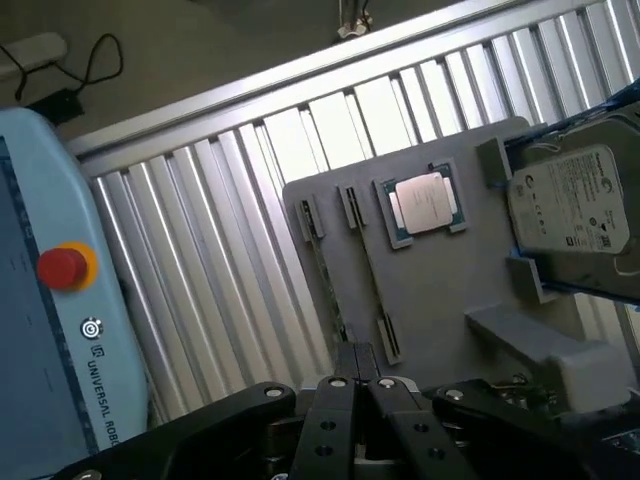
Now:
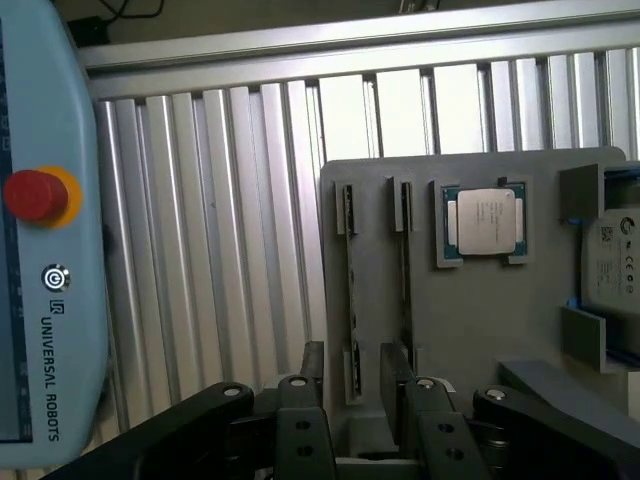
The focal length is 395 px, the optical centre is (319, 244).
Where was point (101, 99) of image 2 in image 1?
[93, 177]
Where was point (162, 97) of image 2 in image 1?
[141, 164]
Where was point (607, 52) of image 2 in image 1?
[492, 41]
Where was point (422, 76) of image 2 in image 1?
[346, 96]
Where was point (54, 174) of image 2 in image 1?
[72, 247]
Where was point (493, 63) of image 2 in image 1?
[401, 72]
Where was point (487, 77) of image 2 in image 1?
[400, 83]
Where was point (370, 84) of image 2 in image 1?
[307, 112]
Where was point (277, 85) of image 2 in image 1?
[231, 132]
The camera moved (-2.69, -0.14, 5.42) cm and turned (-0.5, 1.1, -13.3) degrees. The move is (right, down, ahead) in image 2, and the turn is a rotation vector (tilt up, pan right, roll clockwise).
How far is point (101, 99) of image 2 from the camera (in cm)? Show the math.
Match in image 1: (93, 177)
Lens distortion: small
With the camera's turn undone = (93, 177) rotated by (0.5, -1.1, 13.3) degrees = (105, 121)
Shift in y = 121 - 99 = 22 px
Pixels from centre = 121 - 244 = -123 px
Depth = (focal length * move down - pixels from centre * move ahead) / shift = (395 * (-0.14) - (-123) * 5.42) / 22 = (-55.3 - (-666.66)) / 22 = 611.36 / 22 = 27.8 cm
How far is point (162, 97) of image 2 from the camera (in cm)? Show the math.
Match in image 1: (141, 164)
Lens distortion: small
With the camera's turn undone = (141, 164) rotated by (0.5, -1.1, 13.3) degrees = (155, 120)
Shift in y = 120 - 97 = 23 px
Pixels from centre = 120 - 244 = -124 px
Depth = (focal length * move down - pixels from centre * move ahead) / shift = (395 * (-0.14) - (-124) * 5.42) / 23 = (-55.3 - (-672.08)) / 23 = 616.78 / 23 = 26.8 cm
